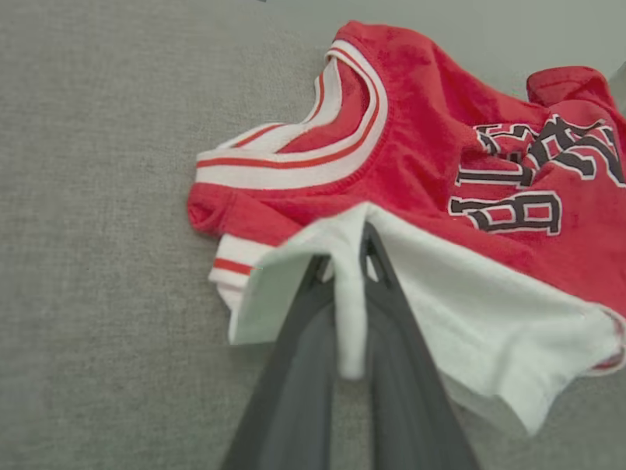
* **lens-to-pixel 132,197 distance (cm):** 16
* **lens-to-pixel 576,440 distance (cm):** 17
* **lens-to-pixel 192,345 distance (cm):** 13
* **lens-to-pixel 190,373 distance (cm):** 13
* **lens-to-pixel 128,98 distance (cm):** 19
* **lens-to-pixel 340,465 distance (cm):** 13
